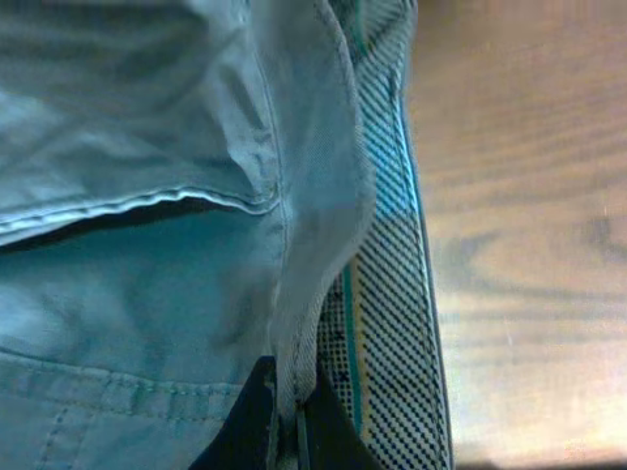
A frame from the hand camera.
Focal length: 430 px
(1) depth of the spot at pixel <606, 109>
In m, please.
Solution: About 0.202 m.
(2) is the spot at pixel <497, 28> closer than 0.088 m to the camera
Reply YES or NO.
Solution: NO
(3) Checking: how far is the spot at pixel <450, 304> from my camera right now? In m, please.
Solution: 0.249 m, roughly.
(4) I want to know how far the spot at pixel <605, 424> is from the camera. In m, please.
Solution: 0.294 m or so.
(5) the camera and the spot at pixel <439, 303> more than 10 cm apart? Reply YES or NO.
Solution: YES
